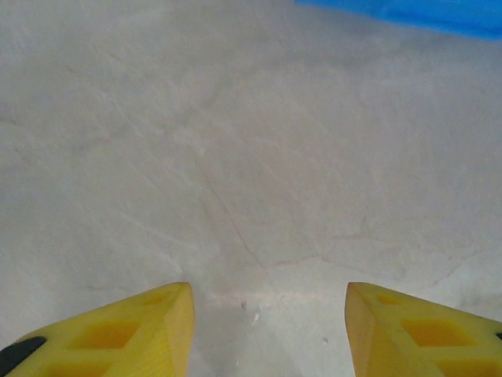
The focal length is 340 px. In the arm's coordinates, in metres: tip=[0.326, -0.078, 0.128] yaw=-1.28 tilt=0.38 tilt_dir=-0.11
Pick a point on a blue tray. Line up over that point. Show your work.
Blue tray: pixel (479, 0)
Going straight down, the gripper lands at: (239, 212)
Error right in the image ~ 0.101 m
Error up in the image ~ 0.103 m
Image right, in the arm's axes = (cos(yaw), sin(yaw)) = (cos(-1.28), sin(-1.28)) = (0.287, -0.958)
Image up, in the arm's axes = (-sin(yaw), cos(yaw)) = (0.958, 0.287)
Move = error right * image right + error up * image up = 0.101 * (0.287, -0.958) + 0.103 * (0.958, 0.287) = (0.128, -0.067) m
New position = tip + move = (0.326, -0.078) + (0.128, -0.067) = (0.454, -0.145) m
Distance to move = sqrt(0.128**2 + (-0.067)**2) = 0.144 m
Lined up to begin with (within 0.02 m)? 0.144 >= 0.02, so no
